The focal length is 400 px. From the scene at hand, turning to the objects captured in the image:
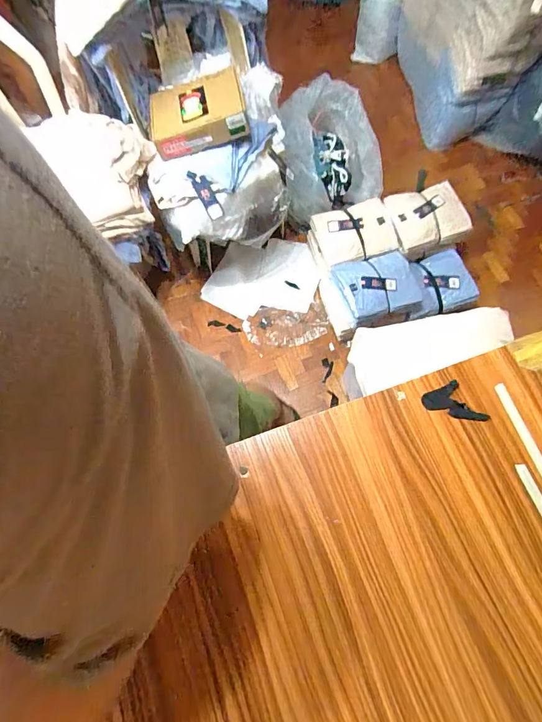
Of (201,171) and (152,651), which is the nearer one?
(152,651)

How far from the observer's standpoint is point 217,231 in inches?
46.53

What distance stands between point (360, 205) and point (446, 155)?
0.57m

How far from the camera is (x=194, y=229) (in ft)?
3.85

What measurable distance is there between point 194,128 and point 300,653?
1200mm

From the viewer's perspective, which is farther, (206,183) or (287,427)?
(206,183)

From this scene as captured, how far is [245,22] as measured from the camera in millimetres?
1073

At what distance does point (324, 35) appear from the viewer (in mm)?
1791

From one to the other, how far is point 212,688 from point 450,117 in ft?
6.20

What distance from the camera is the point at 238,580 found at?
1.480 ft

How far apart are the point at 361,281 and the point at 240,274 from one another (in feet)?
1.53

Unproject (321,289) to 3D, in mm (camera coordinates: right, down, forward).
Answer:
(183, -262, 1446)

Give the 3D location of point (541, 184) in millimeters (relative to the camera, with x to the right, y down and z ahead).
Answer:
(1053, -689, 1545)

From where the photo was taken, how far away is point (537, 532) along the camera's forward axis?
0.43m

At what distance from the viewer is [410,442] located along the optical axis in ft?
1.60

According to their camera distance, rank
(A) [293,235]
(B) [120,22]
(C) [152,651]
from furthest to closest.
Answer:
(A) [293,235]
(B) [120,22]
(C) [152,651]

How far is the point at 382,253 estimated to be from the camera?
1.35 m

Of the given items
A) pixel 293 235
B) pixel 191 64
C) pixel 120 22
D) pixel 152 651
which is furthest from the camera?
pixel 293 235

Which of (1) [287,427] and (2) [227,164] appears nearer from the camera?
(1) [287,427]

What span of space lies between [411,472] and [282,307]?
1.04 metres

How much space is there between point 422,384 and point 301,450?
173 mm

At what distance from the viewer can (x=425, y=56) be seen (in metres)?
1.57

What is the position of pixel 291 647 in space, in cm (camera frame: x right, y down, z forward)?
(2.2, 30.7, 42.5)
